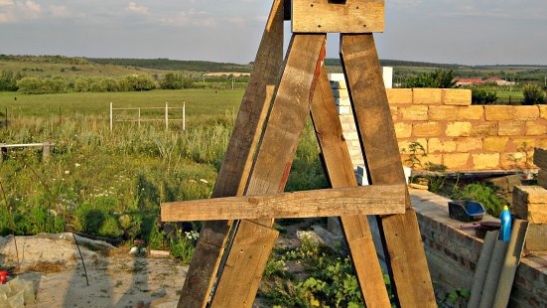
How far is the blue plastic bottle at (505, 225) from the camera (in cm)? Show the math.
Edge pixels: (506, 205), (505, 241)
True span ≈ 27.9 cm
Span in the image = √((506 − 505)² + (241 − 205)²) = 36 px
Focal length ≈ 620 px
Distance = focal length × true span / span in the image = 620 × 27.9 / 36 = 480.5 cm
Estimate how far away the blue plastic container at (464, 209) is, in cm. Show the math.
Edge pixels: (448, 211), (485, 211)
True span ≈ 35.4 cm
Span in the image = 485 − 448 = 37 px
Distance = focal length × true span / span in the image = 620 × 35.4 / 37 = 593.2 cm
